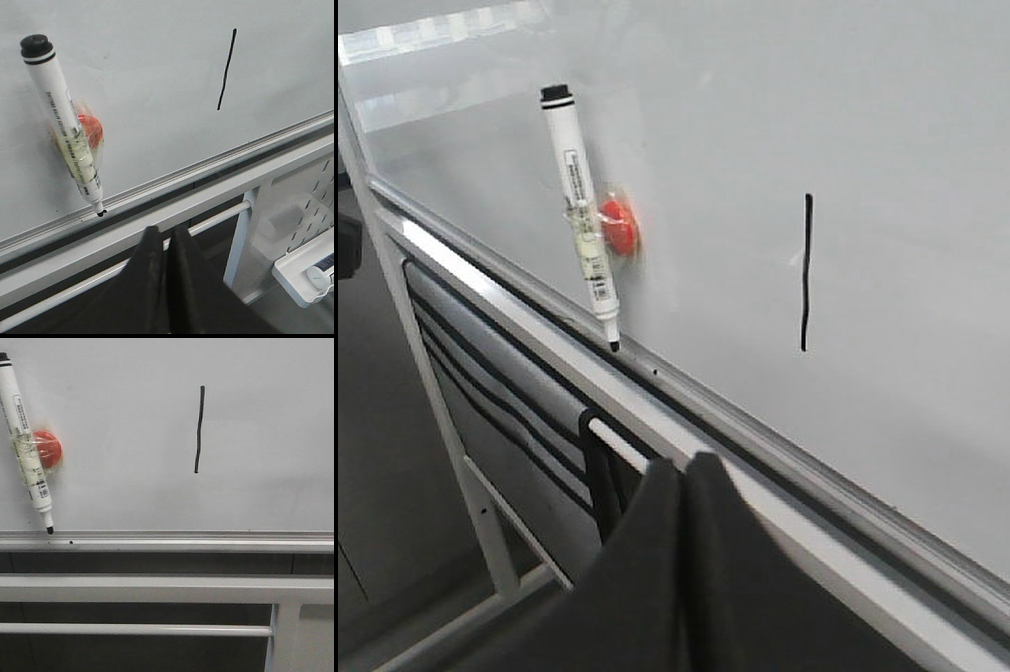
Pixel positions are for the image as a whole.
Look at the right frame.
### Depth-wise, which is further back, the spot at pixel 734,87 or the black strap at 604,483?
The black strap at 604,483.

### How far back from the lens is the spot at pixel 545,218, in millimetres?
426 millimetres.

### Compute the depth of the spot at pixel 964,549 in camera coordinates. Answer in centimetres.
25.2 centimetres.

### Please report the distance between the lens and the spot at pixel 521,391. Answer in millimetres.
613 millimetres.

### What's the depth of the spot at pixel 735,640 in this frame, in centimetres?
6.4 centimetres.

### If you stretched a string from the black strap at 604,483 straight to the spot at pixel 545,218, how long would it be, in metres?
0.235 metres.

